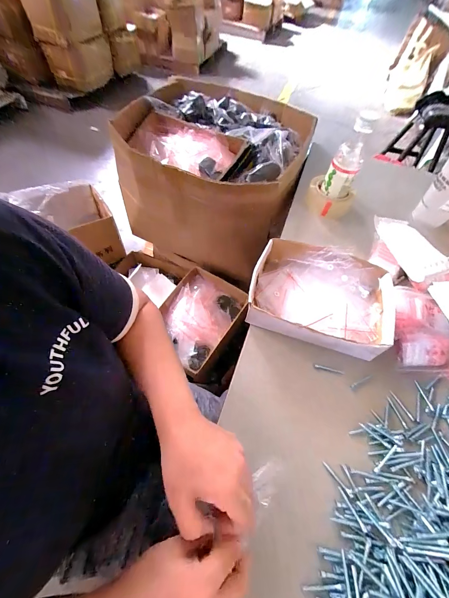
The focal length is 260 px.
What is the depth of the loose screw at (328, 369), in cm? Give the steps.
Edges: (313, 366), (343, 373)
Physical size ≈ 5.2 cm
Apparent size = √((343 - 313)² + (373 - 366)²) = 31 px
Depth = focal length × physical size / apparent size = 260 × 5.2 / 31 = 43.6 cm
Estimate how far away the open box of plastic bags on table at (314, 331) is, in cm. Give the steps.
Edges: (251, 277), (394, 322)
Physical size ≈ 27.0 cm
Apparent size = √((394 - 251)² + (322 - 277)²) = 150 px
Depth = focal length × physical size / apparent size = 260 × 27.0 / 150 = 46.8 cm
